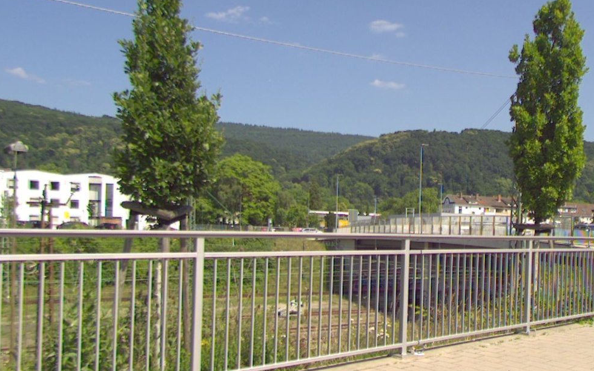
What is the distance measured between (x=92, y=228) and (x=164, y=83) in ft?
7.14

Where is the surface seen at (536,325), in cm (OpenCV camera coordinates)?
(373, 208, 883)

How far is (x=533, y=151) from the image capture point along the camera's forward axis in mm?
10234

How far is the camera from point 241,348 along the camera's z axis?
135ft

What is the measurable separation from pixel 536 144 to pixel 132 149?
7.19 meters

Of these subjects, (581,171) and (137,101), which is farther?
(581,171)

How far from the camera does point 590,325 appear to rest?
8.34 m

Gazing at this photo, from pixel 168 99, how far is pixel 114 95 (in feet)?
1.62

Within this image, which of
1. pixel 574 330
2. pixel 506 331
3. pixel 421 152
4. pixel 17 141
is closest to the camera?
pixel 574 330

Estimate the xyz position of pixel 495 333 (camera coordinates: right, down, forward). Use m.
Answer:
(2.83, 2.04, 8.22)

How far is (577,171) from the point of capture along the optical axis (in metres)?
9.97

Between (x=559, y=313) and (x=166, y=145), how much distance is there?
6.80m

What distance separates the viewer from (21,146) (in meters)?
20.8

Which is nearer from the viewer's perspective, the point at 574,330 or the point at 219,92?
the point at 219,92

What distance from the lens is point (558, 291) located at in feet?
32.1

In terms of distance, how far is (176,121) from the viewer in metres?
6.26

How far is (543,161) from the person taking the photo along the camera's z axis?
10452 mm

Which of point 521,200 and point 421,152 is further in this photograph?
point 421,152

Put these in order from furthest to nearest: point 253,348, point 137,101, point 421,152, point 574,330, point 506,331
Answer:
point 421,152 > point 253,348 > point 506,331 > point 574,330 > point 137,101

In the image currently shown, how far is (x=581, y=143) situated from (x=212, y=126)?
22.5 ft

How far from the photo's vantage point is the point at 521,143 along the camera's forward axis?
10.8 metres

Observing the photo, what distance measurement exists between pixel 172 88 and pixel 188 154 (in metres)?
0.65

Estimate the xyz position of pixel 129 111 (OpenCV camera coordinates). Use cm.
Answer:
(-155, -67, 604)
